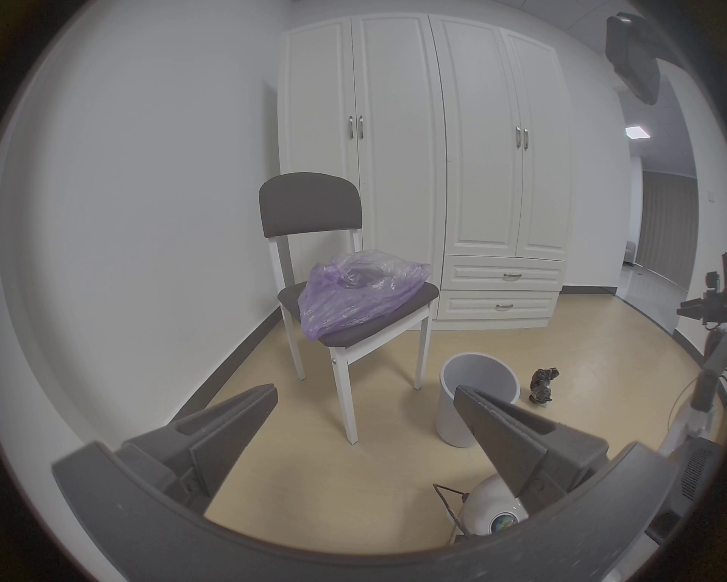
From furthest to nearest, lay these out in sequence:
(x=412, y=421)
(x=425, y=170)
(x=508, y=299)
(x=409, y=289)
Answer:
(x=508, y=299) → (x=425, y=170) → (x=412, y=421) → (x=409, y=289)

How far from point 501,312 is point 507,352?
245 mm

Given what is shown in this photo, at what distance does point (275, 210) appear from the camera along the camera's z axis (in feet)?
1.772

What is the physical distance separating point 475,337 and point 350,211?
92.9 cm

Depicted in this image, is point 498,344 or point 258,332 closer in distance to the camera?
point 498,344

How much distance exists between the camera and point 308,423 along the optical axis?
23.49 inches

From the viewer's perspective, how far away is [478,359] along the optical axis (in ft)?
1.811

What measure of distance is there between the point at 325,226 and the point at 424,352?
0.564 metres

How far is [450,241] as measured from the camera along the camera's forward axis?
2.895 ft

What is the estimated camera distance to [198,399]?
1.909 ft

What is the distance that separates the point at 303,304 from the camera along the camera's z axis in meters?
0.390

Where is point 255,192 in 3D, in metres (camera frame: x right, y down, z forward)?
(-0.615, -0.571, 0.961)

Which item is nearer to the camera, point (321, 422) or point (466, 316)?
point (321, 422)

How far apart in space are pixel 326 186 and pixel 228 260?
585 millimetres

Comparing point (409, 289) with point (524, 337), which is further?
point (524, 337)

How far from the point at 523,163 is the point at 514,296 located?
0.697 m

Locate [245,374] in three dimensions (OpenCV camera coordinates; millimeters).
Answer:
(-562, 393, 808)

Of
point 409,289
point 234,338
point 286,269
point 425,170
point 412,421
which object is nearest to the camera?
point 409,289

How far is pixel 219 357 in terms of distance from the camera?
749 mm

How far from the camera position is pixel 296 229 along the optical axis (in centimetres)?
60.2

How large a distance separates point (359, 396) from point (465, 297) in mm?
733

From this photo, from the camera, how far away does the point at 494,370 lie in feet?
1.694

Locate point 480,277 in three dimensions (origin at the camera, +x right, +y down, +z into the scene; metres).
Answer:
(0.607, -0.078, 0.926)
